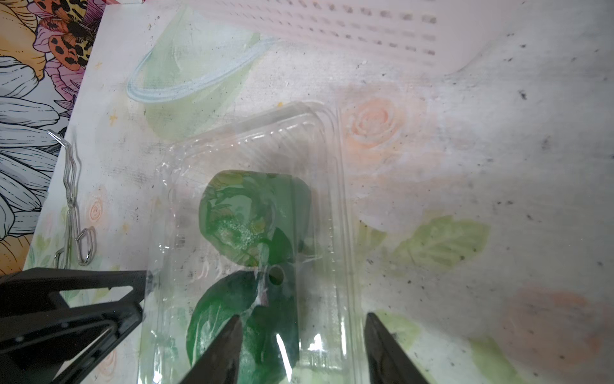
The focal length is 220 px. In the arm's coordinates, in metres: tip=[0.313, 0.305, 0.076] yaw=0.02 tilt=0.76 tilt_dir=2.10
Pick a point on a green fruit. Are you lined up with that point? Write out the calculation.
Green fruit: at (254, 207)
Where the gripper would land if lowered vertically: (341, 291)
Error right in the picture: about -0.041 m
Error up in the picture: about 0.052 m
Picture right, in the arm's axes = (cos(yaw), sin(yaw)) = (cos(0.02), sin(0.02)) = (1.000, 0.020)
Picture up, in the arm's axes = (-sin(yaw), cos(yaw)) = (-0.020, 1.000)
Move = error right * picture right + error up * picture up = -0.041 * (1.000, 0.020) + 0.052 * (-0.020, 1.000) = (-0.042, 0.051) m
Goal = tip + move = (0.313, 0.305) + (-0.042, 0.051) = (0.271, 0.356) m
Distance to move = sqrt((-0.042)^2 + 0.051^2) = 0.066 m
Lined up (within 0.02 m)? 0.066 >= 0.02, so no
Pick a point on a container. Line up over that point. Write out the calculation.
Container: at (282, 147)
Where the gripper would land if lowered vertically: (341, 291)
Error right in the picture: about -0.051 m
Error up in the picture: about 0.110 m
Picture right, in the arm's axes = (cos(yaw), sin(yaw)) = (cos(0.02), sin(0.02)) = (1.000, 0.020)
Picture up, in the arm's axes = (-sin(yaw), cos(yaw)) = (-0.020, 1.000)
Move = error right * picture right + error up * picture up = -0.051 * (1.000, 0.020) + 0.110 * (-0.020, 1.000) = (-0.053, 0.109) m
Goal = tip + move = (0.313, 0.305) + (-0.053, 0.109) = (0.260, 0.414) m
Distance to move = sqrt((-0.053)^2 + 0.109^2) = 0.121 m
Lined up to begin with (within 0.02 m)? 0.121 >= 0.02, so no
